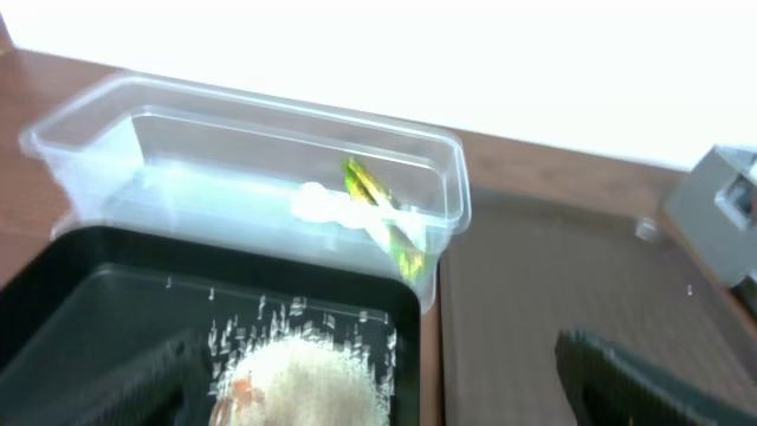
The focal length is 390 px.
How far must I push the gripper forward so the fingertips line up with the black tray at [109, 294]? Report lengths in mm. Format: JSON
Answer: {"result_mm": 164}
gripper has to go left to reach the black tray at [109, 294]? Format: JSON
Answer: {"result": true}
